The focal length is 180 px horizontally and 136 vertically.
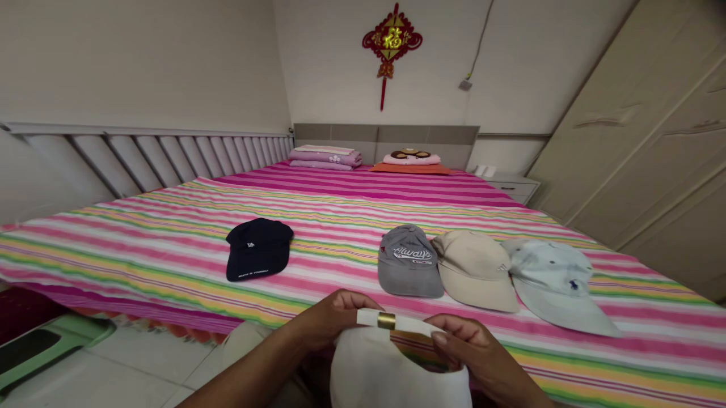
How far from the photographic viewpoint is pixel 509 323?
35.6 cm

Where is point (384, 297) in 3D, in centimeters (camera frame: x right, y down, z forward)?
(6.7, 27.1, 39.7)

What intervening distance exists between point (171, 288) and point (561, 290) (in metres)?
0.892

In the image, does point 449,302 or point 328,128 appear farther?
point 328,128

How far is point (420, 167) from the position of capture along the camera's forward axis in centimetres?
163.1

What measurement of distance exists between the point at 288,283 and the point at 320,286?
0.082 metres

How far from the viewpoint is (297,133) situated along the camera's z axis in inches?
84.34

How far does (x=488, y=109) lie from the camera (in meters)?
1.683

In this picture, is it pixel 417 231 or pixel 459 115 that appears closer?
pixel 417 231

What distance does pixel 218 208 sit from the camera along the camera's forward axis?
823mm

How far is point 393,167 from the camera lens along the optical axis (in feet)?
5.483

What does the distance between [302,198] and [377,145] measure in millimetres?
1495

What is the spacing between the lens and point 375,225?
698mm

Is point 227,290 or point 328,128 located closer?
point 227,290

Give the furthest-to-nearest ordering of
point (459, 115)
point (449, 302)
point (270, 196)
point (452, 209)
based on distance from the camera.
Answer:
point (459, 115), point (270, 196), point (452, 209), point (449, 302)

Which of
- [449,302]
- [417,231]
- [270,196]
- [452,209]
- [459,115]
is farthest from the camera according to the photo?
[459,115]

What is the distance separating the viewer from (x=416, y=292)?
0.389 metres

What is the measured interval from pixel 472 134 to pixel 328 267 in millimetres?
2175

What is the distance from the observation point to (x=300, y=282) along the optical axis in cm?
43.9

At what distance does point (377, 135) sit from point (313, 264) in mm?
1966

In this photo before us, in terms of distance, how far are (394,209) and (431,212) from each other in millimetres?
164

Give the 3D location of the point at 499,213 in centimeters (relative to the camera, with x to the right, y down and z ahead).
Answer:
(68.3, 4.5, 84.1)

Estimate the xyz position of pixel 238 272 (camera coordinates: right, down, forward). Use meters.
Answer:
(-0.295, 0.222, 0.452)
